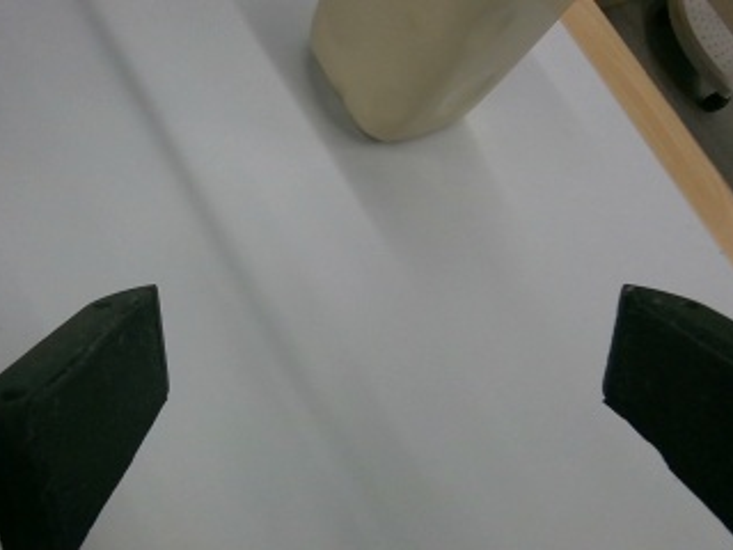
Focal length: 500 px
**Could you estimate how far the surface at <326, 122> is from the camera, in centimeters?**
Somewhere near 25.4 centimeters.

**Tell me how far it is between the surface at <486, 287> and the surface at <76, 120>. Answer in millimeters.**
~205 millimeters

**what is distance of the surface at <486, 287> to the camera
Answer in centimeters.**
The surface at <486, 287> sits about 25.9 centimeters away.

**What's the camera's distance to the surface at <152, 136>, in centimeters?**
That's 21.4 centimeters.

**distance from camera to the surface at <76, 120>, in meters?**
That's 0.203 meters.

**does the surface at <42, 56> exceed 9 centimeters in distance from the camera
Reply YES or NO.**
YES

